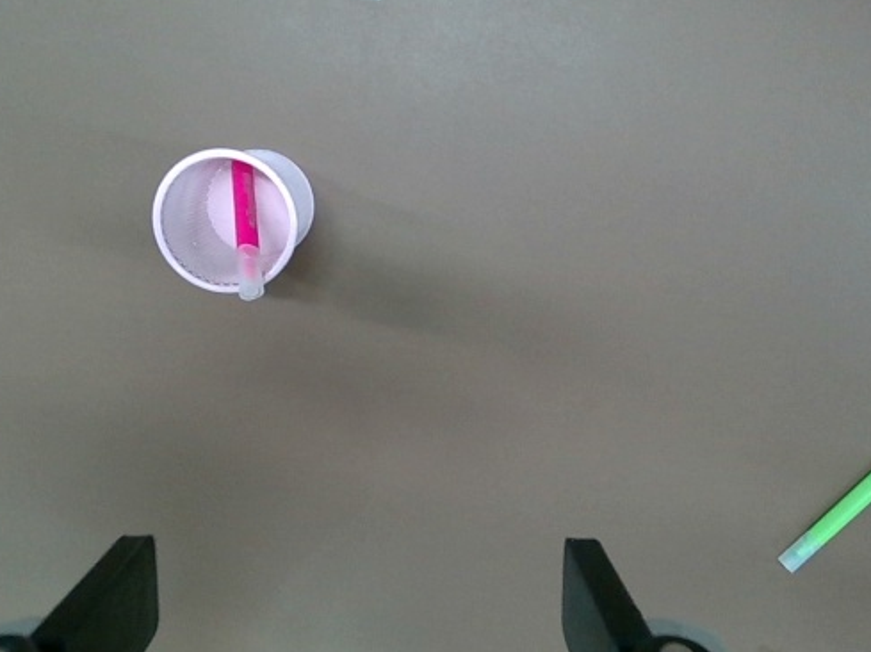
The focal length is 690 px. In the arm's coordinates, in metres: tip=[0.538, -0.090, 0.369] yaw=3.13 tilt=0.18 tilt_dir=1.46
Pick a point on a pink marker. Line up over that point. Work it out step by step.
Pink marker: at (252, 289)
Spot straight below the gripper: (401, 244)
Gap right in the image ≈ -0.090 m
Gap up in the image ≈ -0.006 m
Image right, in the arm's axes = (cos(yaw), sin(yaw)) = (cos(3.13), sin(3.13)) = (-1.000, 0.012)
Image up, in the arm's axes = (-sin(yaw), cos(yaw)) = (-0.012, -1.000)
Move = gap right · image right + gap up · image up = -0.090 · (-1.000, 0.012) + (-0.006) · (-0.012, -1.000) = (0.090, 0.005) m
Target = tip + move = (0.538, -0.090) + (0.090, 0.005) = (0.628, -0.085) m
Length of the move = √(0.090² + 0.005²) = 0.090 m
Lined up to begin with (within 0.02 m)? 0.090 ≥ 0.02, so no
